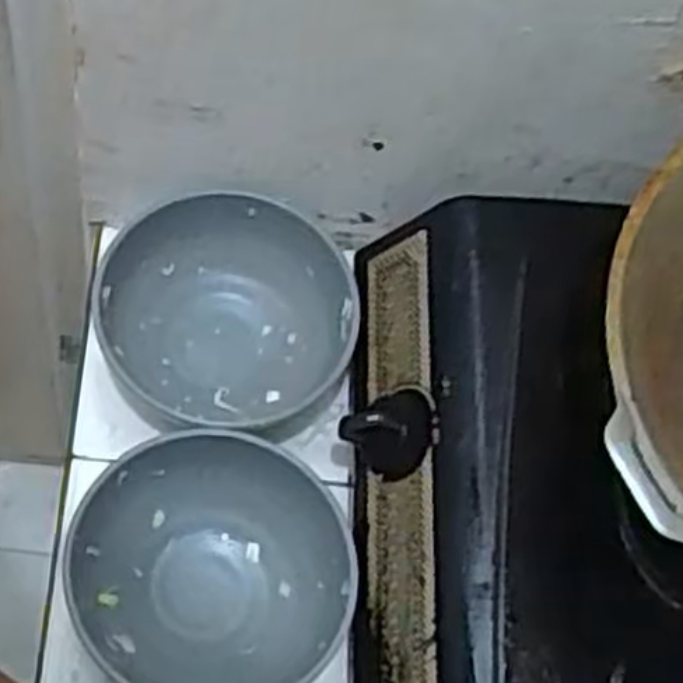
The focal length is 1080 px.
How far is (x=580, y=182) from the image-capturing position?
70.1cm

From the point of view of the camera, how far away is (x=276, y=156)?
2.249ft

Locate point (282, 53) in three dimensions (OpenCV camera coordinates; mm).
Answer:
(-34, -156, 599)

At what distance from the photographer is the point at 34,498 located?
1.475 meters

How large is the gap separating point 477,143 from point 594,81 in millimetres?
77

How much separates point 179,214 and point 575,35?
261 mm

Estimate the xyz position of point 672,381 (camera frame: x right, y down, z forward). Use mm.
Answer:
(164, 21, 583)

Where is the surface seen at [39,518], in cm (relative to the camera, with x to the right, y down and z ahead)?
(-42.3, 24.9, 146.9)

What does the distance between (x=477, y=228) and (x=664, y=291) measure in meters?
0.123

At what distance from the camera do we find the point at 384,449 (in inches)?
25.40

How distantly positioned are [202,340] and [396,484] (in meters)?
0.176

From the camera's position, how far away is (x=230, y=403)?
70.3 cm

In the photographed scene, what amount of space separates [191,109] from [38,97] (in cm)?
16.9

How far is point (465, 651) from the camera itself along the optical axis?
0.563 metres

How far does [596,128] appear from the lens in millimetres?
657

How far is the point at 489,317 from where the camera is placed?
0.623 m

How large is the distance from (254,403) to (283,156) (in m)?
0.157

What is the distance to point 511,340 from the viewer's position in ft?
2.000
